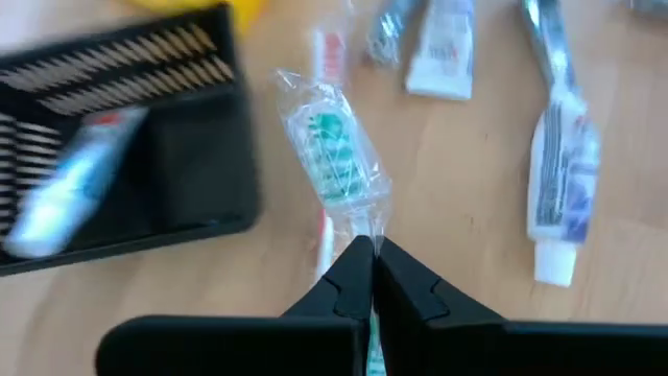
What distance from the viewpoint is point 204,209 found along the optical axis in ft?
0.66

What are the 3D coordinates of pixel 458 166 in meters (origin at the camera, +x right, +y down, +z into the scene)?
(0.068, -0.014, 0.188)

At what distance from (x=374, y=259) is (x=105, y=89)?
0.20 meters

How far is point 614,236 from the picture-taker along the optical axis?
17.2 cm

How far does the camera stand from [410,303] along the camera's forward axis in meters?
0.07

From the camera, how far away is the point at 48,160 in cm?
20.5

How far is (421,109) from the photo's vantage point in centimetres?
19.6

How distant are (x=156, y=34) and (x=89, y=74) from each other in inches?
2.02

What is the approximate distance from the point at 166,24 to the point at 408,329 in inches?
6.95

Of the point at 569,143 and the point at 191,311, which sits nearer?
the point at 569,143

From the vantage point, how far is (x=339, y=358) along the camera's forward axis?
1.41 inches

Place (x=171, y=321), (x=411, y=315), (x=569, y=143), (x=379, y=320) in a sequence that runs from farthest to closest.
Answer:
(x=569, y=143)
(x=379, y=320)
(x=411, y=315)
(x=171, y=321)

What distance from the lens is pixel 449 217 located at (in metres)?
0.18

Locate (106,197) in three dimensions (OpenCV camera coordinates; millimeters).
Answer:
(-144, 4, 209)

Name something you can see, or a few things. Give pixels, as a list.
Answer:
- black basket (125,157)

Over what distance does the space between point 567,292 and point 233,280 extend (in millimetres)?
178

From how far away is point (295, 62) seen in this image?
0.21 metres

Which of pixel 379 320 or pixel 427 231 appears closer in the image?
pixel 379 320
